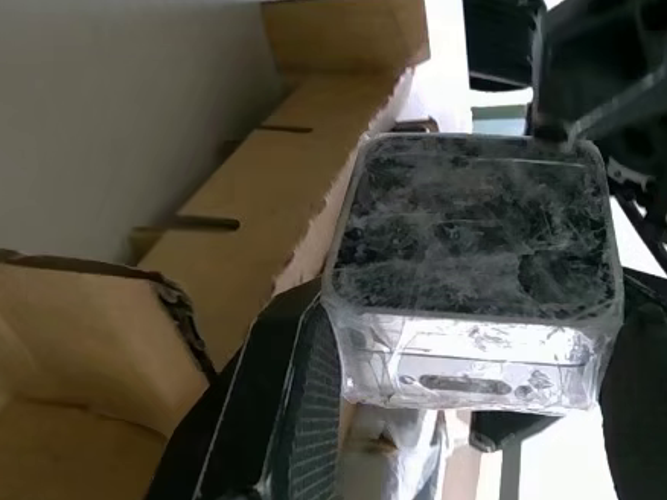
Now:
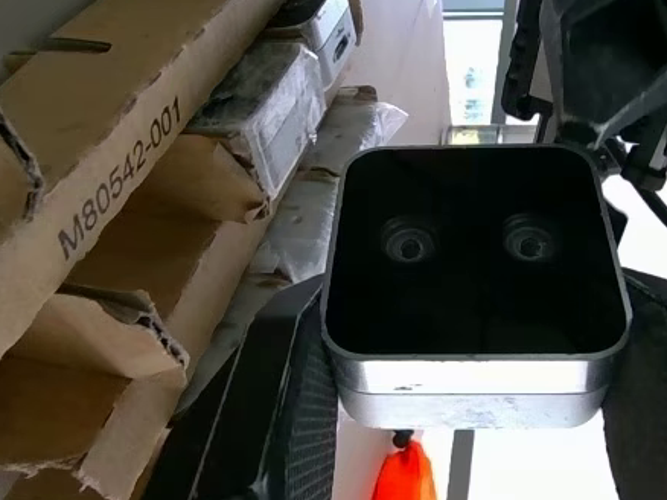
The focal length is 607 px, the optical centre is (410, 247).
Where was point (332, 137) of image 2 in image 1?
hidden
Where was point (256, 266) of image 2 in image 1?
[359, 435]
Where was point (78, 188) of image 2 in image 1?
hidden
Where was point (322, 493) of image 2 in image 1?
on the gripper
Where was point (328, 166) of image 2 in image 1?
hidden
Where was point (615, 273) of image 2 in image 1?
on the gripper
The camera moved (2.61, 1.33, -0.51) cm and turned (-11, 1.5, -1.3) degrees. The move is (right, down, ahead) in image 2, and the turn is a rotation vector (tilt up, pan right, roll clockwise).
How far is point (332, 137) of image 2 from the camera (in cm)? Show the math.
In image 1: hidden, so can't triangulate
Depth by eye ≈ 22.8 cm
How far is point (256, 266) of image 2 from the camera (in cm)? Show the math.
In image 1: (359, 435)
Lens distortion: small
Corrected for the turn = (359, 435) rotated by (11, -1.5, 1.3) degrees = (342, 312)
Parallax in x = 342 − 256 = 86 px
Pixels from centre = 342 − 410 = -68 px
Depth = (focal length × move right − pixels from centre × move ahead) / parallax = (607 × 2.61 − (-68) × (-0.51)) / 86 = (1584.27 − 34.68) / 86 = 1549.59 / 86 = 18.0 cm
